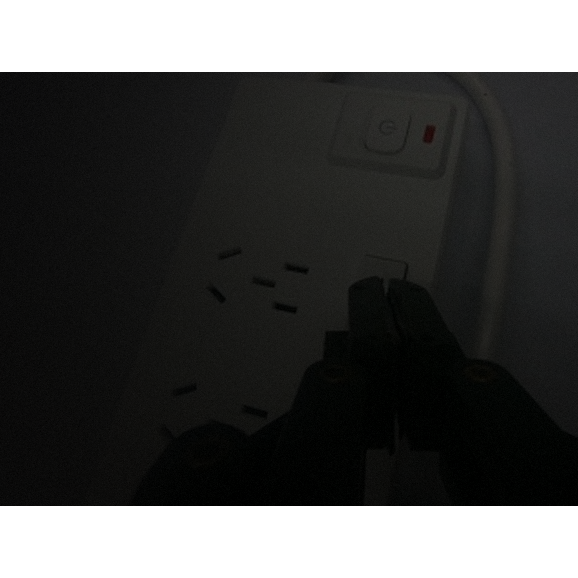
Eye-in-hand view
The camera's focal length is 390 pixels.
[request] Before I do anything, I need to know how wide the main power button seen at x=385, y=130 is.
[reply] 0.013 m.
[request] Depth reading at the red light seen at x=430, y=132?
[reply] 0.125 m.
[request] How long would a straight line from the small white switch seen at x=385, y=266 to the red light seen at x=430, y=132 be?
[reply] 0.046 m.
